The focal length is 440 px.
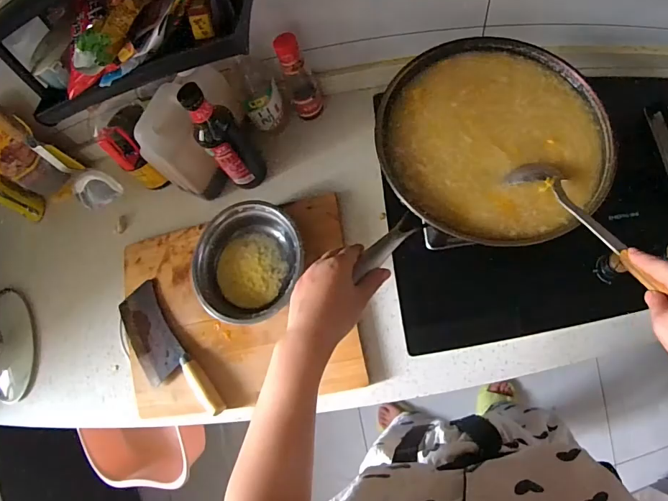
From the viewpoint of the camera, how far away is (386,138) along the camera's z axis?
0.55 m

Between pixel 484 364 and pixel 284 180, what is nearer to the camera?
pixel 484 364

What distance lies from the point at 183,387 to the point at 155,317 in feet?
0.41

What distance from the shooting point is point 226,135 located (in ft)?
2.00

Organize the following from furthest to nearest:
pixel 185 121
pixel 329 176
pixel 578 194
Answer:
pixel 329 176, pixel 185 121, pixel 578 194

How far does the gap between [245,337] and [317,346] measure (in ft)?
1.00

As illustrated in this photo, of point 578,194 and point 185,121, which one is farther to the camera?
point 185,121

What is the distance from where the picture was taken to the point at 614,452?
1065mm

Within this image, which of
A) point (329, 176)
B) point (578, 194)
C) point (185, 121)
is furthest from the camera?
point (329, 176)

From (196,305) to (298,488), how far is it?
392mm

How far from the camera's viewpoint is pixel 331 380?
1.996ft

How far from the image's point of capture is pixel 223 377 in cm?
64.4

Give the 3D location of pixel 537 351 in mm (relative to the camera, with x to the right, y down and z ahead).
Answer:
(288, 148, 575)

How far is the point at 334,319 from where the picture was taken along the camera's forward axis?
0.40 meters

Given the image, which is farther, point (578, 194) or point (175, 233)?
point (175, 233)

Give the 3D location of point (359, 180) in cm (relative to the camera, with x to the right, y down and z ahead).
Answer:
(3.9, -11.1, 70.2)

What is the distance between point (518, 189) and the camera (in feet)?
1.63

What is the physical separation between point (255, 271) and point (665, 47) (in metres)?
0.85

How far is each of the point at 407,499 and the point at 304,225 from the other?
46.5 cm

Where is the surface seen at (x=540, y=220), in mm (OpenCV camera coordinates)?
(243, -37, 481)

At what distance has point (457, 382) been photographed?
0.59 meters

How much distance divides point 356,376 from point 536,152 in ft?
1.29

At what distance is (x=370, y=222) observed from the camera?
67.8cm
